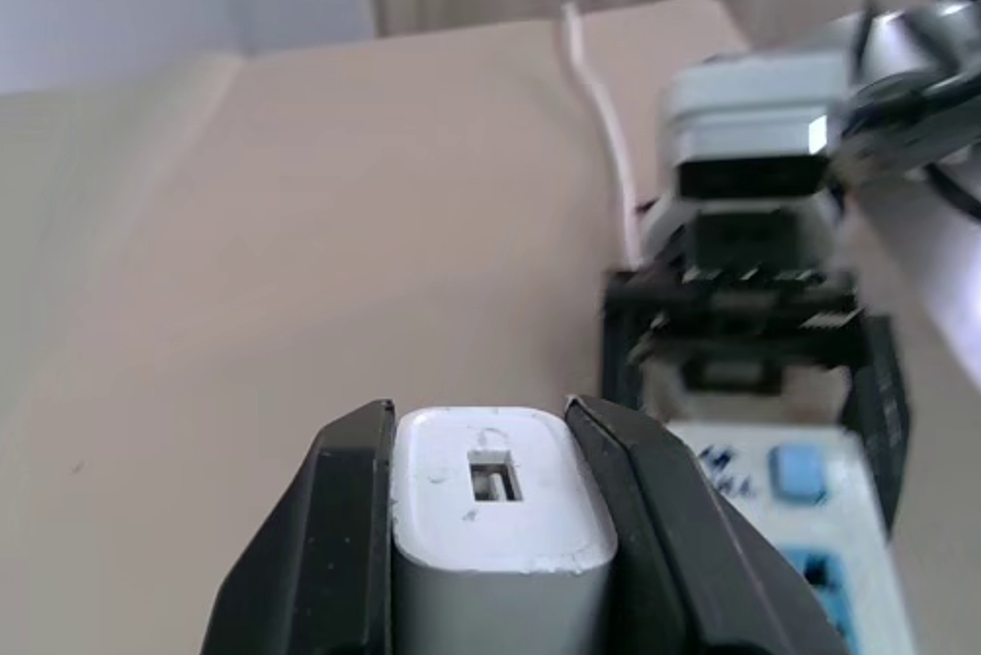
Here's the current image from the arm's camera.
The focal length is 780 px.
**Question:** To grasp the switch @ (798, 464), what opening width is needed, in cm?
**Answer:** 1.3

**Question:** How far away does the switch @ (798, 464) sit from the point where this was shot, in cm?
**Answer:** 20.4

